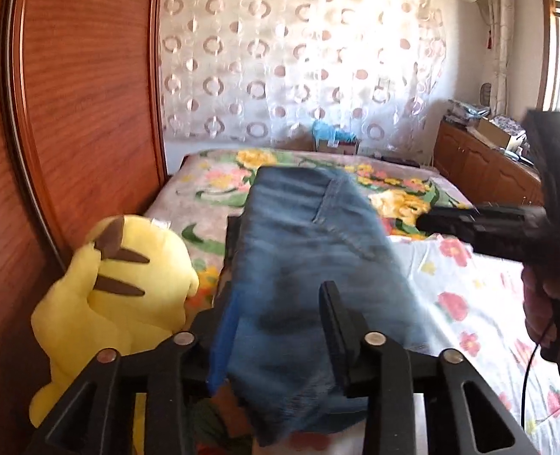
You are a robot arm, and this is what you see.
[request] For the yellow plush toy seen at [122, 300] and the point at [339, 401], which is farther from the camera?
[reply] The yellow plush toy seen at [122, 300]
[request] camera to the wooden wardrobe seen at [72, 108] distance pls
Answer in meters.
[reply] About 0.413 m
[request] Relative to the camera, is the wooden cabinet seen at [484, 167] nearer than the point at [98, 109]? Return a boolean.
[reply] False
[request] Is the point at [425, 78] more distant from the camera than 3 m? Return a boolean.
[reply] False
